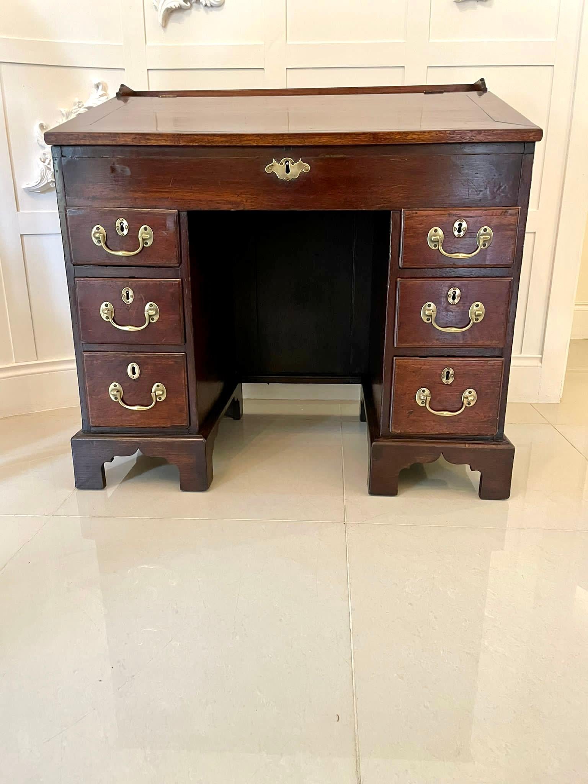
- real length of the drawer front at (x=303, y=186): 2.7 feet
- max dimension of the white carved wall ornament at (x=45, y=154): 1.0 feet
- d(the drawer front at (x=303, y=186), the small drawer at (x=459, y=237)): 1.0 feet
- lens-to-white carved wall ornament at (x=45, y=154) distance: 6.2 feet
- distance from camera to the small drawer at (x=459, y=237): 4.7 feet
